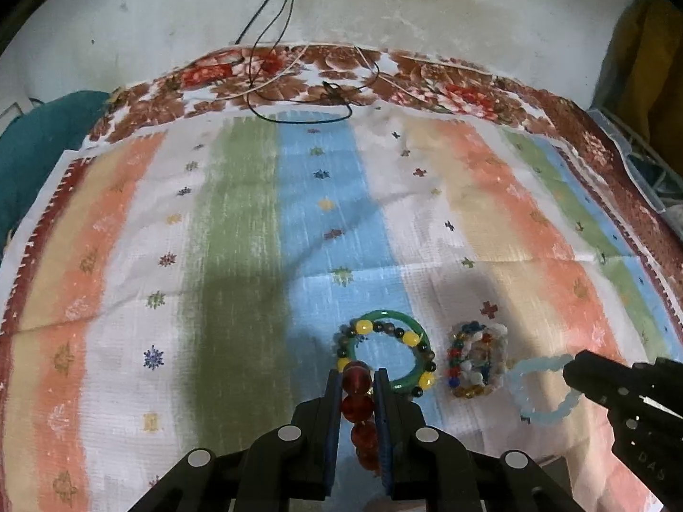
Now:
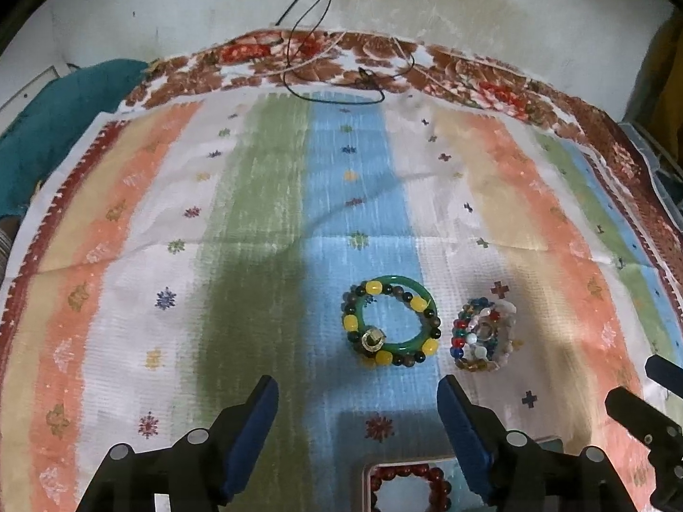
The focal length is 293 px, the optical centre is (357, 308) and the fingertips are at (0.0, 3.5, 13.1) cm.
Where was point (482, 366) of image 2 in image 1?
[479, 391]
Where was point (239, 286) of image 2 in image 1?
[226, 339]
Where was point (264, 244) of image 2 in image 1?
[246, 291]
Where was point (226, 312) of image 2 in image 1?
[216, 369]
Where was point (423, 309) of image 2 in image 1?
[416, 343]
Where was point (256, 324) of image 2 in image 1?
[248, 379]
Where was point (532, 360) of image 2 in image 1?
[527, 377]
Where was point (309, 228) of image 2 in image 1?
[290, 268]
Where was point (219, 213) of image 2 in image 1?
[195, 259]
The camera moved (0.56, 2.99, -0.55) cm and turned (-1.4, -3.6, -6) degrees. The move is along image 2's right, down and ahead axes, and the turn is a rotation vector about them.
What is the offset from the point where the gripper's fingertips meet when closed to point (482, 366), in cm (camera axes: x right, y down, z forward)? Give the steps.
Match in image 1: (479, 391)
Lens distortion: too large to triangulate
Depth by eye ≈ 24.0 cm
Right of the camera ≈ 11.1 cm
Down from the camera ≈ 5.2 cm
From the fingertips = (right, down, depth) - fingertips = (11.1, 5.2, 24.0) - (0.0, 3.5, 13.1) = (11.1, 1.7, 10.9) cm
Between the fingers? no
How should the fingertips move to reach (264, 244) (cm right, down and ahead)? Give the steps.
Match in image 1: (246, 291)
Lens distortion: too large to triangulate
Depth by eye ≈ 27.4 cm
Right of the camera ≈ -9.1 cm
Down from the camera ≈ -6.3 cm
From the fingertips = (right, down, depth) - fingertips = (-9.1, -6.3, 27.4) - (0.0, 3.5, 13.1) = (-9.1, -9.8, 14.3) cm
Between the fingers? no
